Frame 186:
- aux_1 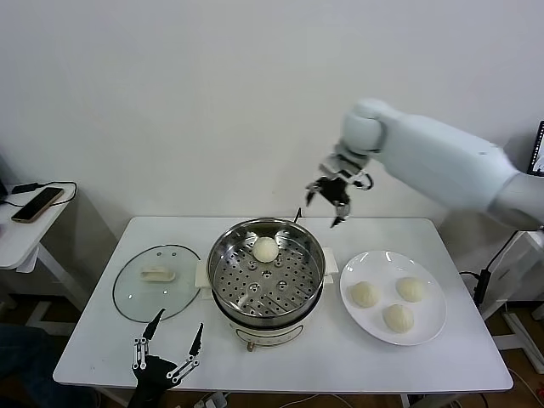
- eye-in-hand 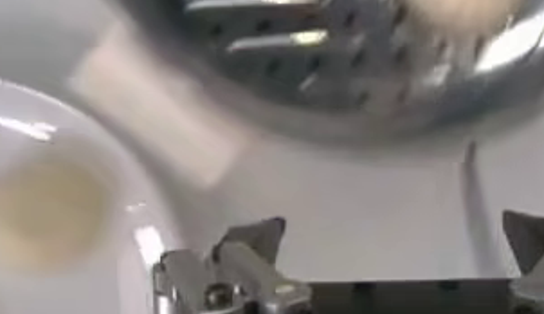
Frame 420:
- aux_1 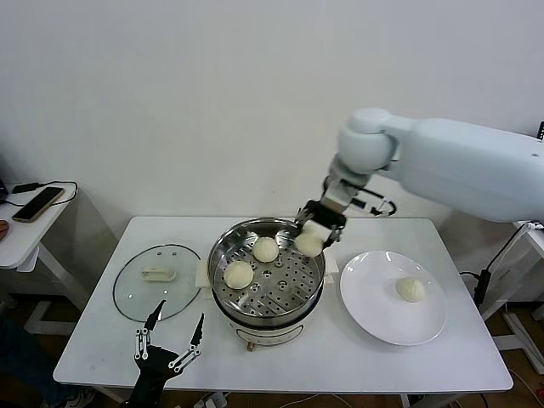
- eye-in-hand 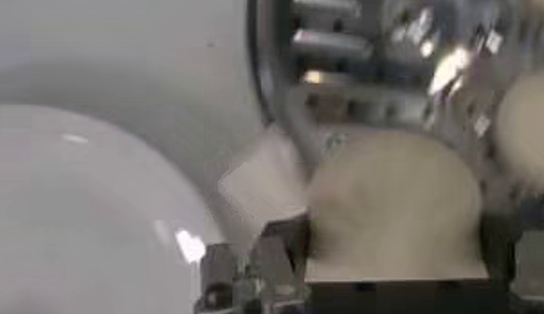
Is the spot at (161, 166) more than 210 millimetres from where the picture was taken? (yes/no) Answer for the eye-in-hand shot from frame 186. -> yes
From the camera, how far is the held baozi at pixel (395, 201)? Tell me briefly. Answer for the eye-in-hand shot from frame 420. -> 230 millimetres from the camera.
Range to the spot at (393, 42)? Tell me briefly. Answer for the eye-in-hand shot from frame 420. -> Close to 356 millimetres.
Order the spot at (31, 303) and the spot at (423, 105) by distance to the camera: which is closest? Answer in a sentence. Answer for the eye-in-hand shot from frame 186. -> The spot at (423, 105) is nearer the lens.
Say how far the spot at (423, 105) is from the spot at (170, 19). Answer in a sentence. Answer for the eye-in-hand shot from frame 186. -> That's roughly 140 millimetres.
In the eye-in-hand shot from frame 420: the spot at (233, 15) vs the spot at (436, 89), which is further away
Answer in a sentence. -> The spot at (233, 15), it's more distant.
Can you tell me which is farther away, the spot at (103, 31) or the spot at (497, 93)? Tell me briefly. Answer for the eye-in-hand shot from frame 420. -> Probably the spot at (103, 31).
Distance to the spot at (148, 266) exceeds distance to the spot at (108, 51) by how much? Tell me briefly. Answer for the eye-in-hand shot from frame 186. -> 205 millimetres.
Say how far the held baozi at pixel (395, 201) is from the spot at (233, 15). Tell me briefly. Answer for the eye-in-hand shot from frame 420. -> Looks like 305 millimetres.
